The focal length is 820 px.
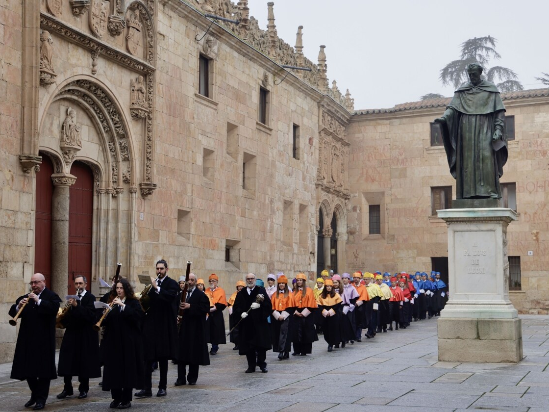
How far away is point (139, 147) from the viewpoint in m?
19.7

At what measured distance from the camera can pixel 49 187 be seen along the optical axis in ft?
56.9

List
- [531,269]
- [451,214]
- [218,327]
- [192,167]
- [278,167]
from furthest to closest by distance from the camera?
[531,269], [278,167], [192,167], [218,327], [451,214]

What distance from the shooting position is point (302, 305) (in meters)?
16.5

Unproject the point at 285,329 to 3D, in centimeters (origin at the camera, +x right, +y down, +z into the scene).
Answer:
(22, 244, 1617)

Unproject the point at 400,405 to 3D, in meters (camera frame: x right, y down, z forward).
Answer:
(1.45, 2.29, 9.39)

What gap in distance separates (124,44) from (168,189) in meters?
3.81

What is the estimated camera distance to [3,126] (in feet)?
48.8

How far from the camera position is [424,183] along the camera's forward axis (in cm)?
3537

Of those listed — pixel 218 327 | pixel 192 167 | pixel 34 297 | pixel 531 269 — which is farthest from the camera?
pixel 531 269

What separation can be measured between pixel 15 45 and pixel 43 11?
4.15 feet

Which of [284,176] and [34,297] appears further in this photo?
[284,176]

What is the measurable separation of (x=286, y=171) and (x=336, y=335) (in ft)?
38.3

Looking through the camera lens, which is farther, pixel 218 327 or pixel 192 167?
pixel 192 167

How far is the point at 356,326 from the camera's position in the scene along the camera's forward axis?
2039 cm

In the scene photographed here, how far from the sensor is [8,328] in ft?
48.5

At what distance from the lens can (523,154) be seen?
111 ft

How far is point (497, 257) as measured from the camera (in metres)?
13.4

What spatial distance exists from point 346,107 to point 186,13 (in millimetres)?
15447

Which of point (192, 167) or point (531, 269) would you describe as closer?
point (192, 167)

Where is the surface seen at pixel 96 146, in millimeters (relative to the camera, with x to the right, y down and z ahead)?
(-4087, -1370, 18763)

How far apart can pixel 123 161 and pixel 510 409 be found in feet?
40.9

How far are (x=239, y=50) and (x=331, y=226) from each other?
11.3m
